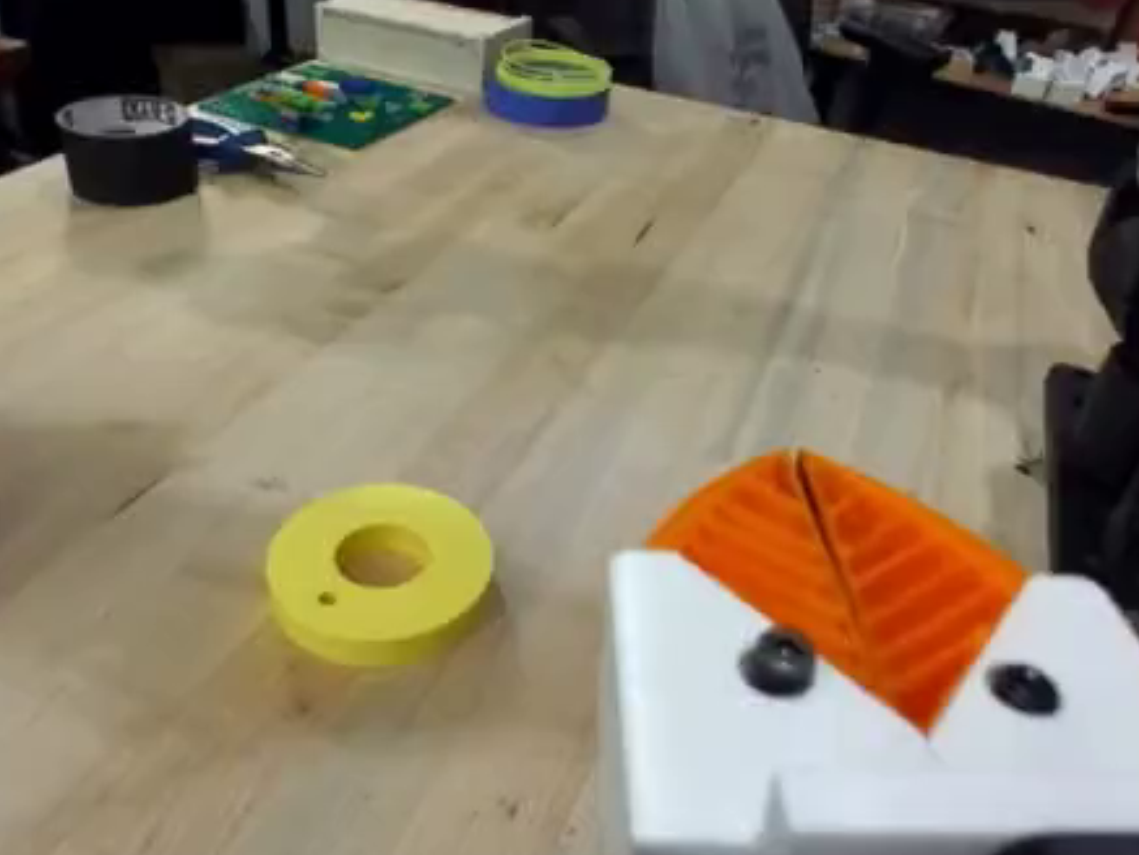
[INFO] the green circuit board z-depth: 80.6 cm.
[INFO] measured distance the yellow disc located at x=379, y=556 to the green circuit board located at x=350, y=121: 53.2 cm.
[INFO] grip width for the yellow disc located at x=379, y=556: 8.5 cm.
[INFO] the yellow disc located at x=379, y=556 distance from lens: 39.3 cm.
